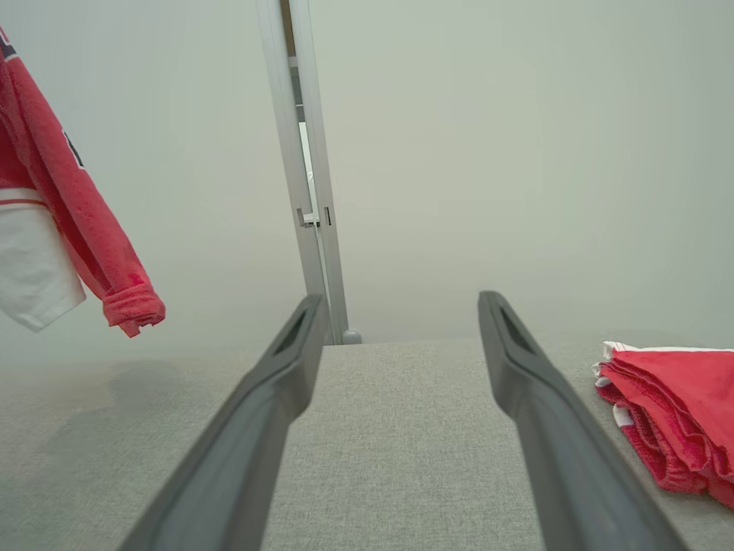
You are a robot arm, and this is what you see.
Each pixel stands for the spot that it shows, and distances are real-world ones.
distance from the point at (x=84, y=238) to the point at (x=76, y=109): 54.9 centimetres
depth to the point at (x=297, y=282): 77.6 centimetres
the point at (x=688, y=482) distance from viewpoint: 22.5 centimetres
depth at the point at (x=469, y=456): 29.1 centimetres
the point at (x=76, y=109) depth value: 70.5 centimetres
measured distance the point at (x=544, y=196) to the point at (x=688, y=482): 53.9 centimetres
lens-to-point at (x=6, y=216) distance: 30.9 centimetres
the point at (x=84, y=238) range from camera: 33.1 centimetres
